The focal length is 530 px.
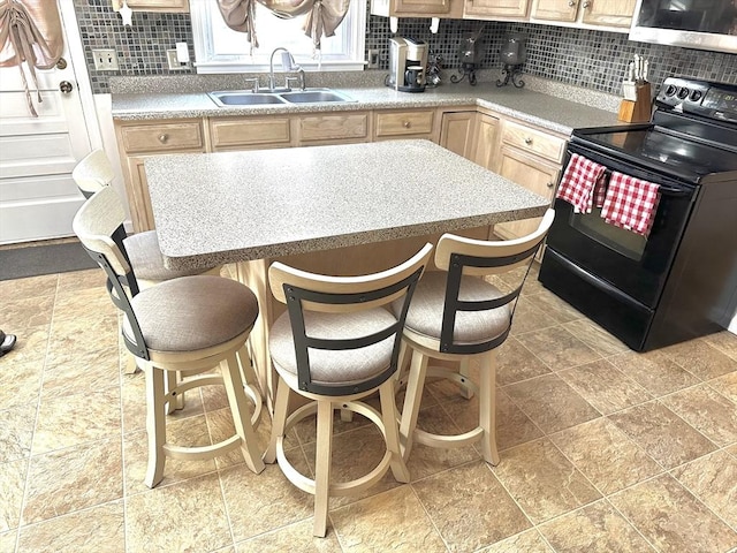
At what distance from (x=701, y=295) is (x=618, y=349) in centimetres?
46

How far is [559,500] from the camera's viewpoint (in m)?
1.76

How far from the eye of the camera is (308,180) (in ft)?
5.84

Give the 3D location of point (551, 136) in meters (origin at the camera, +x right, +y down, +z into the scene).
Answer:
(1.00, -0.77, 2.89)

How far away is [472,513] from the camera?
5.59 feet

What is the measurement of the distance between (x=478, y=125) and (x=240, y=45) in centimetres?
166

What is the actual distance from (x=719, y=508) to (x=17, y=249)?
3.80 metres

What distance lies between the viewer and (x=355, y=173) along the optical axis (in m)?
1.87

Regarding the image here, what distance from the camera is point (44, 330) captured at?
8.23 ft

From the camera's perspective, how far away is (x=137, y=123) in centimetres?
279

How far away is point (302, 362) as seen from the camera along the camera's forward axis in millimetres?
1336

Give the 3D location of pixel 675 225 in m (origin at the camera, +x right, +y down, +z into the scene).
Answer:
(1.29, -0.22, 2.21)

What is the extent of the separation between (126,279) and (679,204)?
6.94ft

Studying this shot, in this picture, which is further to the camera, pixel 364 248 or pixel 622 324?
pixel 622 324

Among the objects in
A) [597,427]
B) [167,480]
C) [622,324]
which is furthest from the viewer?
[622,324]

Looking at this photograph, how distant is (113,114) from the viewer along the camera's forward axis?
2719 millimetres

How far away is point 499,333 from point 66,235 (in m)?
3.03

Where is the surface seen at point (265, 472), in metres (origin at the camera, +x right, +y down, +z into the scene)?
(-0.35, 0.67, 1.80)

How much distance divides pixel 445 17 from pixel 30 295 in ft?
9.87

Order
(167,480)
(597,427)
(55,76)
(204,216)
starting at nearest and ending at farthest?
(204,216)
(167,480)
(597,427)
(55,76)

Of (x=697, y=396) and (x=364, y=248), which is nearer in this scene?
(x=364, y=248)

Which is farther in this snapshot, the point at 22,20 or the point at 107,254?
the point at 22,20

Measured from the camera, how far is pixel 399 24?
12.1 feet
